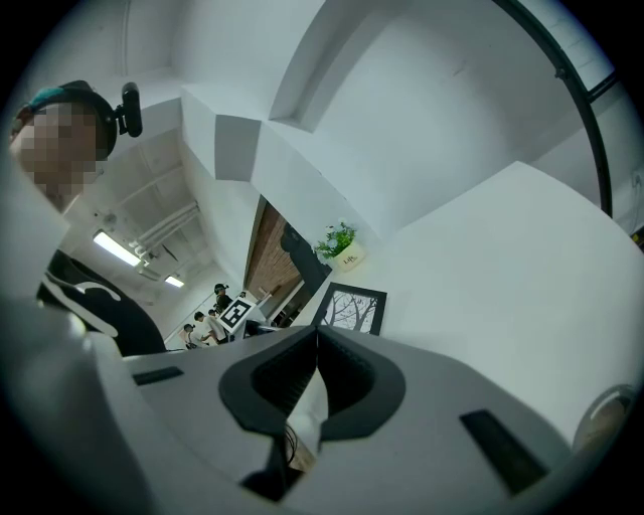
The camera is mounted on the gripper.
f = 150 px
Question: Point (315, 172) closer than 40 centimetres to the lens? (yes/no)
Answer: No

Question: Point (458, 276) closer than 10 centimetres to the lens? (yes/no)
Answer: No

Question: Point (435, 214) closer than 18 centimetres to the lens? (yes/no)
Answer: No

